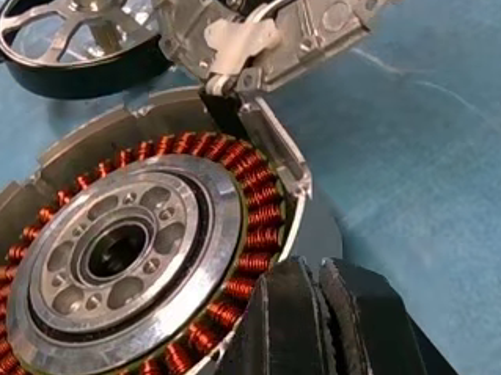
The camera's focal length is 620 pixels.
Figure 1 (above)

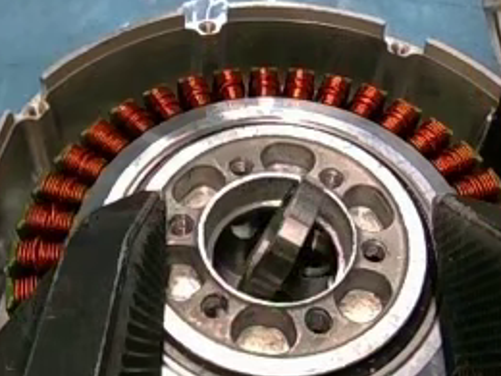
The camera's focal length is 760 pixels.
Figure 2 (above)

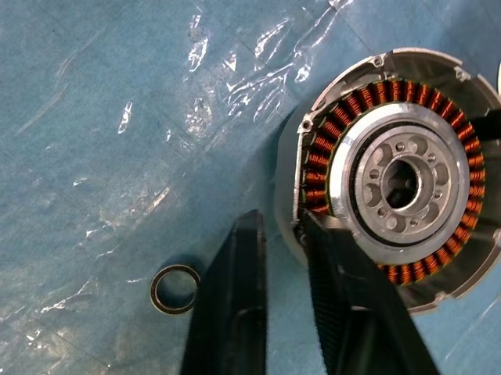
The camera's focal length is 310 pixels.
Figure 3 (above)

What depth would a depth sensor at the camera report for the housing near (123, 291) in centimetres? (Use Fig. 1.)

13.0

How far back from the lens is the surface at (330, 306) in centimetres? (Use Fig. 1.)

8.5

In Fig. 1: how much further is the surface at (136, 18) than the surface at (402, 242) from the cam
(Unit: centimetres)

9.4

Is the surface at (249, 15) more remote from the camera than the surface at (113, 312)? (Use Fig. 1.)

yes

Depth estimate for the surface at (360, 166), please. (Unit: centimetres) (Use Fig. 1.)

16.8

